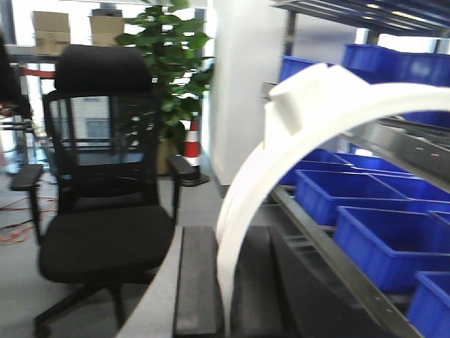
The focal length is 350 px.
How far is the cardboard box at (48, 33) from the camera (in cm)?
246.0
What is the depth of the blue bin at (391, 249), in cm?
120.4
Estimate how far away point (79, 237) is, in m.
1.35
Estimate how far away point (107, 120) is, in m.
1.61
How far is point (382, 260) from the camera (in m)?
1.01
